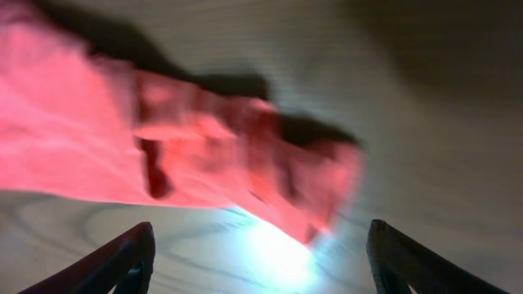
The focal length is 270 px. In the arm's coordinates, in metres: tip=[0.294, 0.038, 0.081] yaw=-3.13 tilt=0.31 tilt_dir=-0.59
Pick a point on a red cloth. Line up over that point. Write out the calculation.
Red cloth: pixel (118, 135)
Spot straight below the gripper: (290, 171)
Gap right in the image: about -0.129 m
Gap up in the image: about 0.015 m
Image right, in the arm's axes = (cos(yaw), sin(yaw)) = (cos(-3.13), sin(-3.13)) = (-1.000, -0.012)
Image up, in the arm's axes = (-sin(yaw), cos(yaw)) = (0.012, -1.000)
Move = gap right * image right + gap up * image up = -0.129 * (-1.000, -0.012) + 0.015 * (0.012, -1.000) = (0.129, -0.013) m
Target = tip + move = (0.294, 0.038) + (0.129, -0.013) = (0.423, 0.025) m
Length of the move = sqrt(0.129^2 + (-0.013)^2) = 0.130 m
Already lined up (within 0.02 m)? 0.130 >= 0.02, so no
